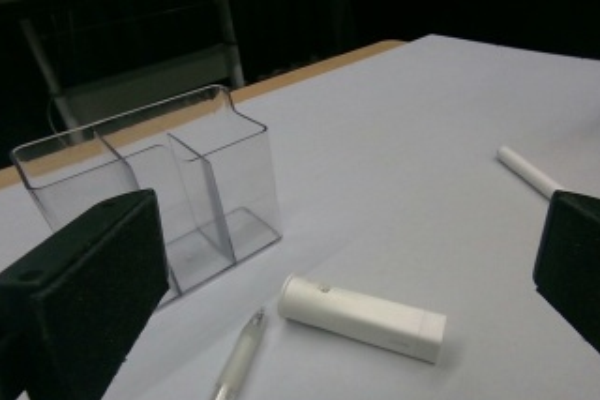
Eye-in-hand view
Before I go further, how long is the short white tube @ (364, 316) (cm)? about 9.0 cm
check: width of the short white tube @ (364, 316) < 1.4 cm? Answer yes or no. no
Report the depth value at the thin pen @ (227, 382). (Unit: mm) about 207 mm
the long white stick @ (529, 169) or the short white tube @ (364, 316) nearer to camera the short white tube
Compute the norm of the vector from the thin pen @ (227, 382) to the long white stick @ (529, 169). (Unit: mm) about 280 mm
